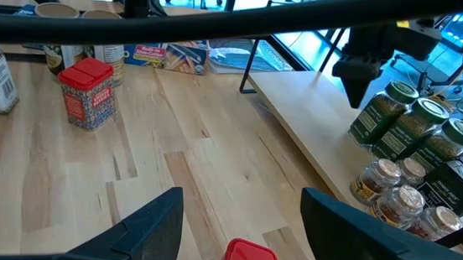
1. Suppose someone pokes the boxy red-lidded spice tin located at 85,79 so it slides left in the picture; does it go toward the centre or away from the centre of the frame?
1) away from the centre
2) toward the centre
1
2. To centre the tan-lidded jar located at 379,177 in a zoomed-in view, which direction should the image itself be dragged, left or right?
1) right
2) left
2
